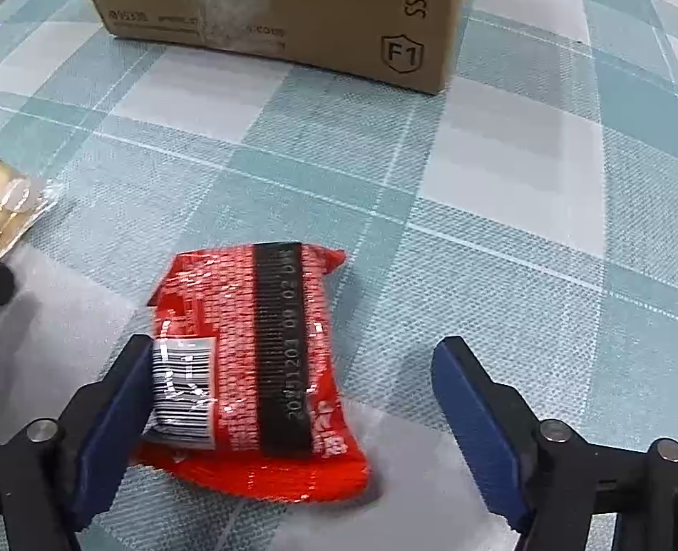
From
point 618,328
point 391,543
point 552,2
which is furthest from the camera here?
point 552,2

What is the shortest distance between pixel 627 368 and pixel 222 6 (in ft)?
0.89

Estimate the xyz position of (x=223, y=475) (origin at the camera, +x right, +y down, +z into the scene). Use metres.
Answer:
(-0.033, 0.061, 0.119)

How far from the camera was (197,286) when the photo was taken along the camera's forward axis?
0.13 m

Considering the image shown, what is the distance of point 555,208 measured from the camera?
7.34 inches

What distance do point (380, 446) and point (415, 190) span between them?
10.9 centimetres

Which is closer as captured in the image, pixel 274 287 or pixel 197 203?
pixel 274 287

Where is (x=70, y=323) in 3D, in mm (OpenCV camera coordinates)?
(-115, 24, 164)

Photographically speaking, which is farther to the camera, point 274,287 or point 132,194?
point 132,194

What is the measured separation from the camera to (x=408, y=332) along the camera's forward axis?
164 millimetres

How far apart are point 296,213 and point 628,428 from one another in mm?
171

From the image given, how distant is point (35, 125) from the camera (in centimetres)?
21.9

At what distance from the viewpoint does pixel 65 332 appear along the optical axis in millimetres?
162

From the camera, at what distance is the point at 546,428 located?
0.262 feet

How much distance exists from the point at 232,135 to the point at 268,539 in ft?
0.60

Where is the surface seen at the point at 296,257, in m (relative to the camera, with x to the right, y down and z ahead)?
(-0.014, -0.006, 0.139)

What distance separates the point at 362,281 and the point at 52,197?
0.525 ft

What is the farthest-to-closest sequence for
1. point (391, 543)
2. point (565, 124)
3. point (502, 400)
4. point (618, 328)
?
1. point (565, 124)
2. point (618, 328)
3. point (391, 543)
4. point (502, 400)

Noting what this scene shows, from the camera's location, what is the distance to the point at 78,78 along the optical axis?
23.8 centimetres

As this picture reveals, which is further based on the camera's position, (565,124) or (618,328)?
(565,124)

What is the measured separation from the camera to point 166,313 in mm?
129

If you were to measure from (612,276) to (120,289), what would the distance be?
218 millimetres

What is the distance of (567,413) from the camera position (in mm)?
148
